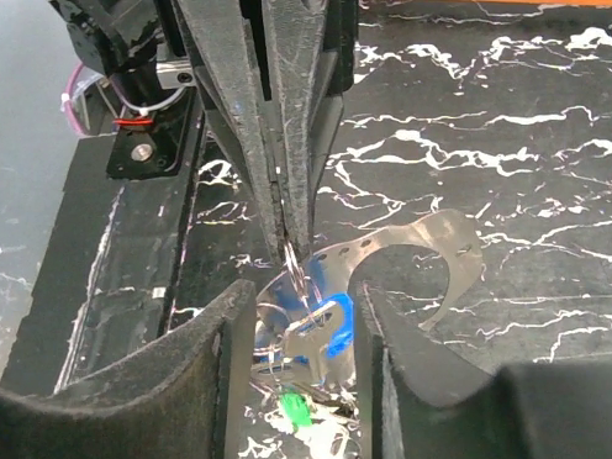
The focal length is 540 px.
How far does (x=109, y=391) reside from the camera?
0.072m

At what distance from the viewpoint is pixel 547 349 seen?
336mm

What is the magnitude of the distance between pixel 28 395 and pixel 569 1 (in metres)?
0.554

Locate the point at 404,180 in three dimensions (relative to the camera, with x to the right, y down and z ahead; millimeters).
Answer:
(79, -39, 428)

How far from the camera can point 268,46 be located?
15.6cm

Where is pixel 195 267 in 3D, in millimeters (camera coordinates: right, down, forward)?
(-87, 30, 428)

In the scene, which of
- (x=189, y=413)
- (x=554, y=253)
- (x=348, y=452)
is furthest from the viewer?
(x=554, y=253)

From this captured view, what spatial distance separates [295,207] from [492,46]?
402 millimetres

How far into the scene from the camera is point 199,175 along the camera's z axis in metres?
0.478

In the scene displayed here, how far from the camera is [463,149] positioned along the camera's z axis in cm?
43.2

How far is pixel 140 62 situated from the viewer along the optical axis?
1.544ft

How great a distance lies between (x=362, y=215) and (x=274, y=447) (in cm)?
18.1

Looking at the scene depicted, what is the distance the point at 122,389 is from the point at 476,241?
347mm

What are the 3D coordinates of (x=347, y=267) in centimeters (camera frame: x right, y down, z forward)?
(3.0, 2.7, 38.5)

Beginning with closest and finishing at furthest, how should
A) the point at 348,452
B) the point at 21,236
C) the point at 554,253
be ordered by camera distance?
the point at 348,452, the point at 554,253, the point at 21,236

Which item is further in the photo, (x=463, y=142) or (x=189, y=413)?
(x=463, y=142)

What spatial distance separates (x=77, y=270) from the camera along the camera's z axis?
45.0 cm

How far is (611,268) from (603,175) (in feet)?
0.258

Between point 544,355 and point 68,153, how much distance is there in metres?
0.457

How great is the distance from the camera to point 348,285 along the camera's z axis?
38.9 centimetres

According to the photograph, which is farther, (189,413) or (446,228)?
(446,228)

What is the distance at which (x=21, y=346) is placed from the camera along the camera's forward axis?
16.62 inches
